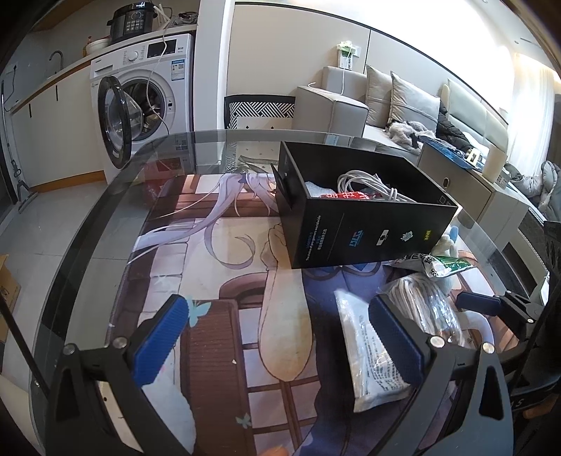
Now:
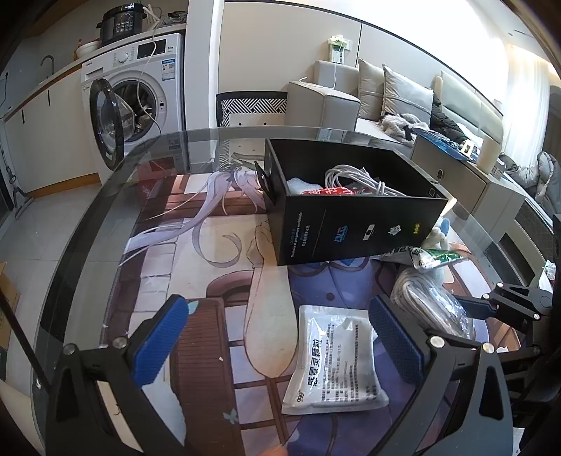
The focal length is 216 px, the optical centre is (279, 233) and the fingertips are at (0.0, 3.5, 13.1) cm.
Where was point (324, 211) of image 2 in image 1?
[342, 215]
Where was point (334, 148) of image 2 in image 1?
[347, 153]
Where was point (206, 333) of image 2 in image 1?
[219, 335]
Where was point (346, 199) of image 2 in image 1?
[363, 204]
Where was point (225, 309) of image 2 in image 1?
[239, 312]
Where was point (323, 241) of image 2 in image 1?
[338, 245]
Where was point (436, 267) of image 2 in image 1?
[448, 275]
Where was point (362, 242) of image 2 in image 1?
[374, 248]
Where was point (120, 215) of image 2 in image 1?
[125, 214]
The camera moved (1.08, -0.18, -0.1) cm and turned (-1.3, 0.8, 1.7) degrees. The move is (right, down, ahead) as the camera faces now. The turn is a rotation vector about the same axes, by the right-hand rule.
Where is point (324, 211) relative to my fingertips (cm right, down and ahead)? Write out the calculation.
Match in image 1: (342, 215)
Lens distortion: too large to triangulate
Estimated depth ≈ 15.5 cm
Right of the camera ≈ 3.4 cm
Down from the camera ≈ -1.6 cm
Offset = (right, down, depth) − fingertips = (3.4, -1.6, 15.5) − (0.0, 3.5, 13.1) = (3.4, -5.1, 2.4) cm
If I closed now, would that point be between the fingertips? no
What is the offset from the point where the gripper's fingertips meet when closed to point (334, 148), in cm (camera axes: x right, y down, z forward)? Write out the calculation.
Match in image 1: (347, 153)
Lens distortion: small
Corrected for the turn = (347, 153) rotated by (1.3, -0.8, -1.7) degrees = (342, 146)
Parallax in x = 342 − 334 = 8 px, too small to triangulate
Estimated depth ≈ 24.1 cm
Right of the camera ≈ 6.7 cm
Down from the camera ≈ -10.3 cm
Offset = (right, down, depth) − fingertips = (6.7, -10.3, 24.1) − (0.0, 3.5, 13.1) = (6.7, -13.8, 11.0) cm
If I closed now, would that point be between the fingertips? no
